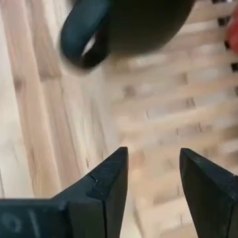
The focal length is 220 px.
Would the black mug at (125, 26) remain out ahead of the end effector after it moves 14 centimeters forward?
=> No
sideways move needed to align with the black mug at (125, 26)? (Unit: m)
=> 0.017 meters to the left
